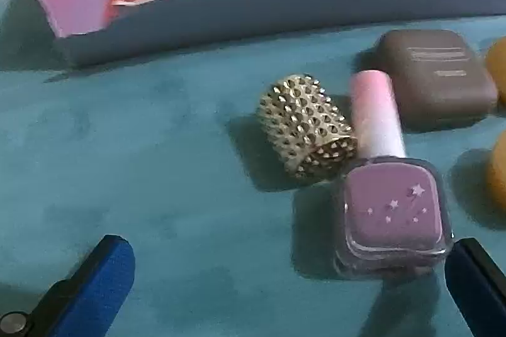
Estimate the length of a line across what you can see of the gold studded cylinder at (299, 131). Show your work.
True span ≈ 2.6 cm
Opposite edges: (272, 148), (339, 108)
Apparent span = √((339 - 272)² + (148 - 108)²) = 78 px
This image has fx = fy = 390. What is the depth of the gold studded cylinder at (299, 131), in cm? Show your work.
Distance from the camera = focal length · true span / apparent span = 390 · 2.6 / 78 = 13.0 cm
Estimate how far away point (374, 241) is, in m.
0.105
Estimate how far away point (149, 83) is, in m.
0.158
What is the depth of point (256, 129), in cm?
14.7
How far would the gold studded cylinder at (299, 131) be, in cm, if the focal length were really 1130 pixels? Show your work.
Distance from the camera = focal length · true span / apparent span = 1130 · 2.6 / 78 = 37.7 cm
